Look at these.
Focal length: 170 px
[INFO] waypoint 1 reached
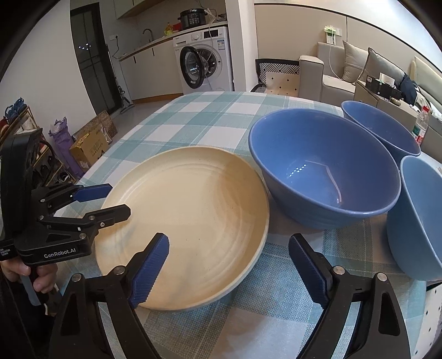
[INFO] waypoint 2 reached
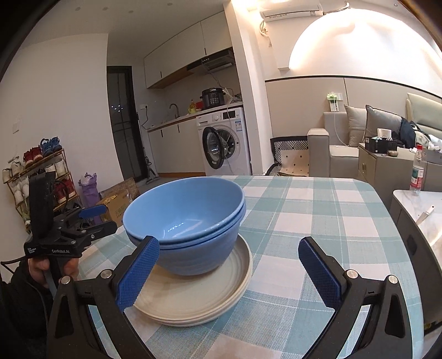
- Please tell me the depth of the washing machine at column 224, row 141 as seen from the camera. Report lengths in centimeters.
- 168.0 centimeters.
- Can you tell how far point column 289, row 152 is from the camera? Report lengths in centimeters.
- 205.1 centimeters.
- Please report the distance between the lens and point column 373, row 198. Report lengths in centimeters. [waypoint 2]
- 33.5 centimeters.
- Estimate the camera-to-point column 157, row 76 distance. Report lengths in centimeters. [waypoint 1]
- 169.5 centimeters.
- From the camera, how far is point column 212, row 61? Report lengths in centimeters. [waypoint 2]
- 174.5 centimeters.
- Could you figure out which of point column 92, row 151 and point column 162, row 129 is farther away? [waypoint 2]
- Point column 162, row 129.
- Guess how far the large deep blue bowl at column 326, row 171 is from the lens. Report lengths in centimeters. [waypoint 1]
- 19.9 centimeters.
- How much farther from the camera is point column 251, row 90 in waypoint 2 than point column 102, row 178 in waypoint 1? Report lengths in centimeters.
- 120.9 centimeters.
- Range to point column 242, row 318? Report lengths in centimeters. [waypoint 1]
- 12.1 centimeters.
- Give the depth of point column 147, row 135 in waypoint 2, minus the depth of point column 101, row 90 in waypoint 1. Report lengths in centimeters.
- 96.0 centimeters.
